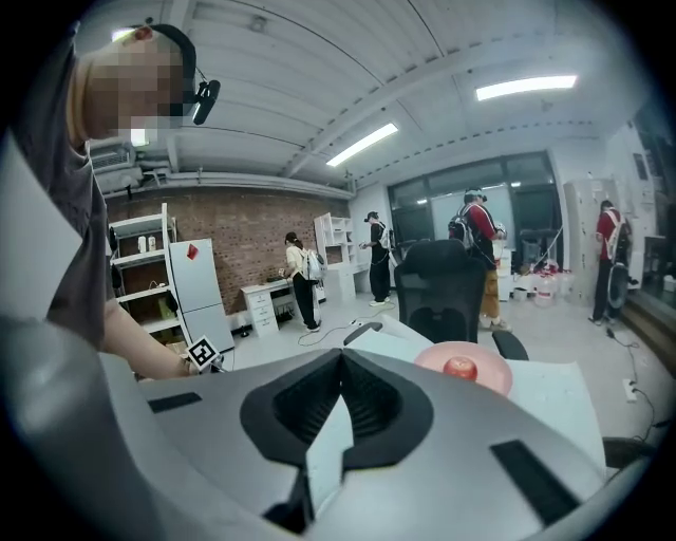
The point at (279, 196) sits 2.96 m from the camera.
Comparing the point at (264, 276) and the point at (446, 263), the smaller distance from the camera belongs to the point at (446, 263).
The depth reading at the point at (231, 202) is 2.33 m.
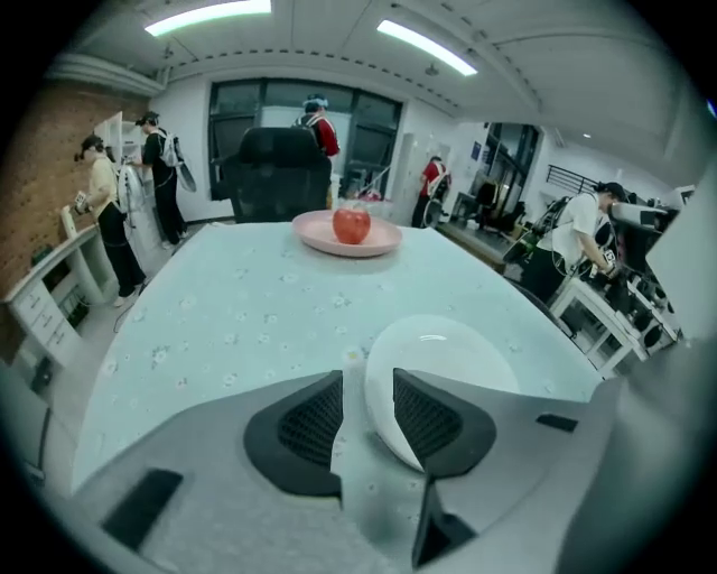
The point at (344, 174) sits 3.07 m from the camera.
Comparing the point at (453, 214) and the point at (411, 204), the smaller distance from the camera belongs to the point at (411, 204).
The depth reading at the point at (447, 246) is 0.47 m.
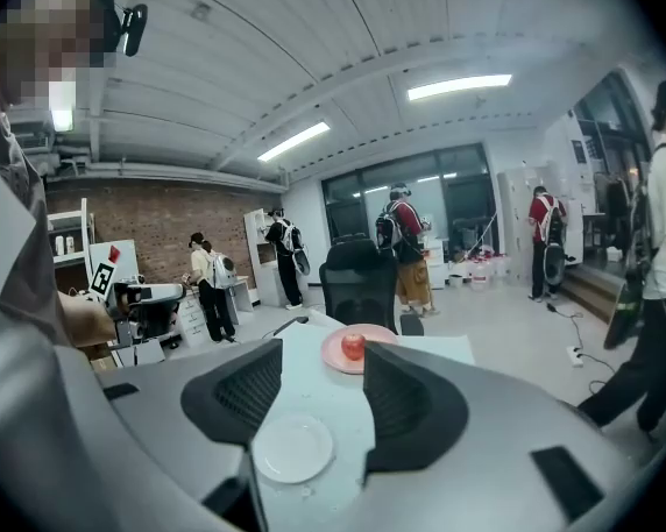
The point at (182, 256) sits 2.25 m from the camera.
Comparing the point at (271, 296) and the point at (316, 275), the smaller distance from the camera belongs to the point at (271, 296).
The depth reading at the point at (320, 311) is 2.84 m.
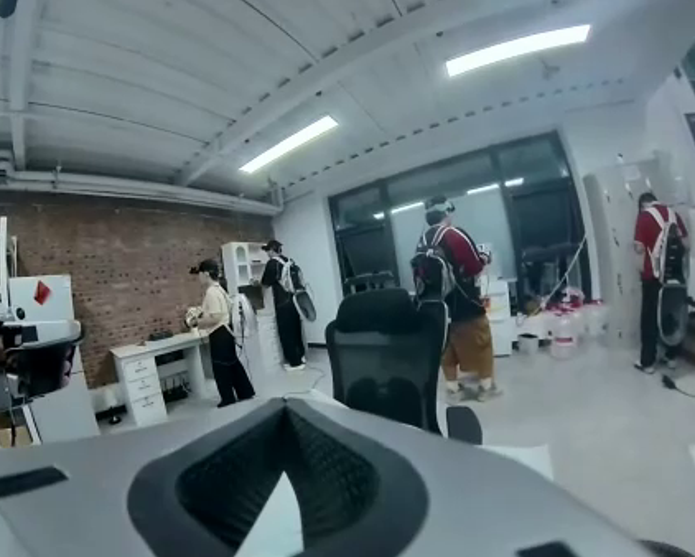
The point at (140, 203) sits 2.35 m from the camera.
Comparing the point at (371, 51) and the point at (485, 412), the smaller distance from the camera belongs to the point at (371, 51).
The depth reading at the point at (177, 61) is 1.18 m.
